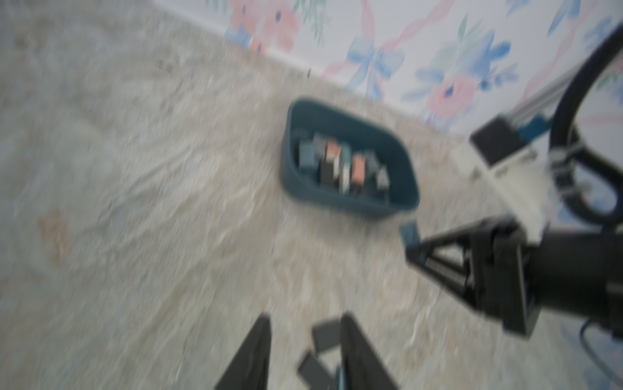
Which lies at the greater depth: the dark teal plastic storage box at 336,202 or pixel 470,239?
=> The dark teal plastic storage box at 336,202
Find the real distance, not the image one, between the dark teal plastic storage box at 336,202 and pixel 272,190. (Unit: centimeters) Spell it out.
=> Ten centimetres
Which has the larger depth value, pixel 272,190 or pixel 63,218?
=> Pixel 272,190
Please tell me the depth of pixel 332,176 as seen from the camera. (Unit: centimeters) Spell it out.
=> Thirty-seven centimetres
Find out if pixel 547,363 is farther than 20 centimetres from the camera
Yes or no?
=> Yes
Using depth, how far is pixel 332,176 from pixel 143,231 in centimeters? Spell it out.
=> Twenty-seven centimetres
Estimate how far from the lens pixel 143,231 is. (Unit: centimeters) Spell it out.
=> Twenty-four centimetres
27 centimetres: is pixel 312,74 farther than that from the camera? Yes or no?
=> Yes
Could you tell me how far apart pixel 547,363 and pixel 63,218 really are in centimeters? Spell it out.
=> Eighty centimetres
